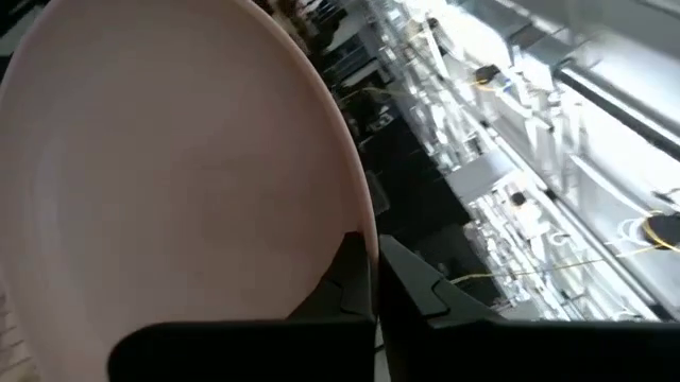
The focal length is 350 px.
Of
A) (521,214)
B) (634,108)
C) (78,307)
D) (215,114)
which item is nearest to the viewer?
(215,114)

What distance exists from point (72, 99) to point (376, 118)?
4.81 meters

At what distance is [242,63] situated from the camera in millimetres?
113

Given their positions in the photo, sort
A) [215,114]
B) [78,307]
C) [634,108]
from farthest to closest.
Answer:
[634,108] → [78,307] → [215,114]

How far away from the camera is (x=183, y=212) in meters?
0.14

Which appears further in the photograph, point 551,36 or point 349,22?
point 349,22

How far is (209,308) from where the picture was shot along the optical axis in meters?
0.14

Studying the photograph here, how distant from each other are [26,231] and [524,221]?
5.13 meters

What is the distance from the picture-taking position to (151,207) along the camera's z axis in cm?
14.8

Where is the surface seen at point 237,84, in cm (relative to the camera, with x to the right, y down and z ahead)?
(-3.6, -3.8, 11.7)

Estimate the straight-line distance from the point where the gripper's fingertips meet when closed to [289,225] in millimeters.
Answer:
36

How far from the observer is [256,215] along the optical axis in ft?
0.43

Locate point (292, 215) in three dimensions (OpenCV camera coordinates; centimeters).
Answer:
(-1.8, 0.8, 12.5)

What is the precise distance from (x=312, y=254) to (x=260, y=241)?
0.077ft

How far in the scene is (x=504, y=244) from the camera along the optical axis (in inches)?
182.47

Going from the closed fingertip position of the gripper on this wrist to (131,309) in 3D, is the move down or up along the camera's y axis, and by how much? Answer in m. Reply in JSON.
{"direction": "down", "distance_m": 0.034}

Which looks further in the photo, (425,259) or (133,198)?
(425,259)

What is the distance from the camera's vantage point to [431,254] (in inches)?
115.80

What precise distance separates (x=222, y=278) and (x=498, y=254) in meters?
5.06

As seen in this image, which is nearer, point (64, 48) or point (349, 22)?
point (64, 48)

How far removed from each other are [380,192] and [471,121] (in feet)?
7.01

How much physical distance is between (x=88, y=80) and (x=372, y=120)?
15.694 ft

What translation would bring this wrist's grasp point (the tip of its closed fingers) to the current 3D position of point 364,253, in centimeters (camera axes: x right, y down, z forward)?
(-0.5, -0.3, -2.0)

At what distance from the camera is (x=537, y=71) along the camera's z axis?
3.20 meters

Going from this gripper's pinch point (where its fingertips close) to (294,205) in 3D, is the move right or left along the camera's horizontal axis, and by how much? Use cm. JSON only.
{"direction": "left", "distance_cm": 2.8}

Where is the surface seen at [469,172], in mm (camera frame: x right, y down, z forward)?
(1705, -293, 4664)

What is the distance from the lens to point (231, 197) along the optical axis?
0.14 metres
